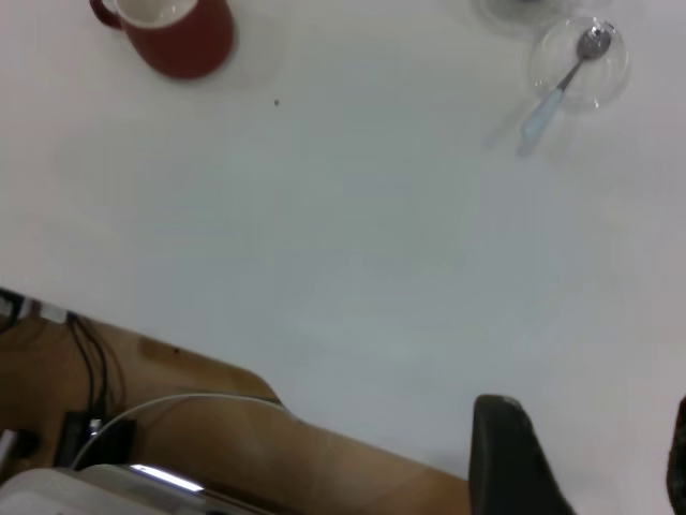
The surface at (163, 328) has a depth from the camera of 0.549 m.
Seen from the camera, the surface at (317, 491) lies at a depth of 1.293 m.
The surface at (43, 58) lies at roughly 0.617 m from the camera.
